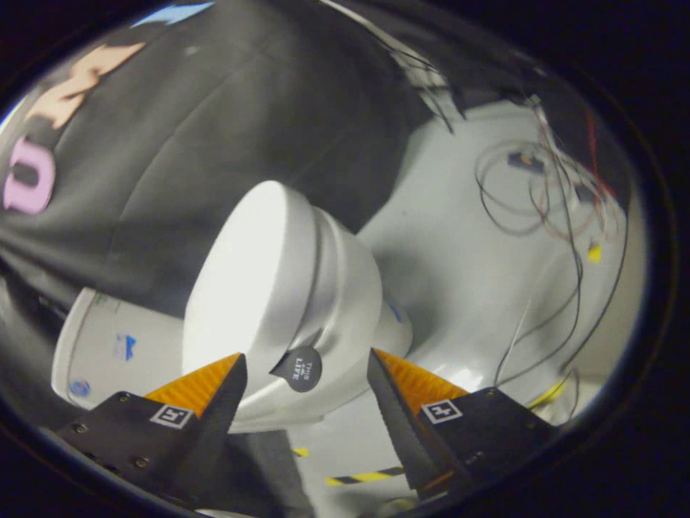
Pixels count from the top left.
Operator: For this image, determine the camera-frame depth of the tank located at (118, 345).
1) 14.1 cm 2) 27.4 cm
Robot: 2)
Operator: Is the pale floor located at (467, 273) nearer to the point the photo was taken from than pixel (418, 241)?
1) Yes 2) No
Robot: 1)
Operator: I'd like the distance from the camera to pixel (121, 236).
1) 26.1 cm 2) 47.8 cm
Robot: 2)
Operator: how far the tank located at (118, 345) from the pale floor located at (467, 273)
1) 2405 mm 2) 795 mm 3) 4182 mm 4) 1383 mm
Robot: 2)
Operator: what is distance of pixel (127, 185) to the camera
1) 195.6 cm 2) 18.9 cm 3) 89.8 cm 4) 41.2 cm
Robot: 4)
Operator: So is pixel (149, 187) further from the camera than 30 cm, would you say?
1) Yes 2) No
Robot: 1)
